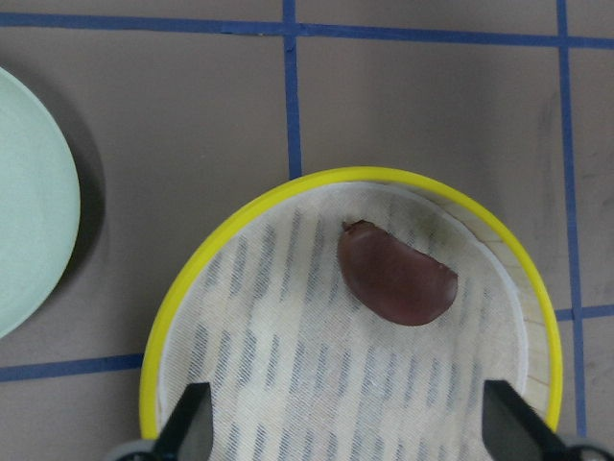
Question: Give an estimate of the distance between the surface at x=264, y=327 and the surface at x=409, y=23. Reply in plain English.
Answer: The direct distance between the surface at x=264, y=327 and the surface at x=409, y=23 works out to 269 mm.

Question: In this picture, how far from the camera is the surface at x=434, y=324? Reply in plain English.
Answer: The range from the camera to the surface at x=434, y=324 is 267 mm.

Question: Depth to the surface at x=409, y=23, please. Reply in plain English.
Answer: The range from the camera to the surface at x=409, y=23 is 358 mm.

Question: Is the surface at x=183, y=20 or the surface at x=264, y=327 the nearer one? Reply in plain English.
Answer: Of the surface at x=183, y=20 and the surface at x=264, y=327, the lower depth value goes to the surface at x=264, y=327.

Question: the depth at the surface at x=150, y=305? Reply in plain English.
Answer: In camera coordinates, the surface at x=150, y=305 has a depth of 318 mm.

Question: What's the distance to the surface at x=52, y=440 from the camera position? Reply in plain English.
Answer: The range from the camera to the surface at x=52, y=440 is 305 mm.

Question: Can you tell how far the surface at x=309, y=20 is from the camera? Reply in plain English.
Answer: The z-distance from the camera to the surface at x=309, y=20 is 342 mm.

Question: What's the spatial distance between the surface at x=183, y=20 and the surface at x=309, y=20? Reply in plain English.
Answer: Straight-line distance, the surface at x=183, y=20 to the surface at x=309, y=20: 94 mm.

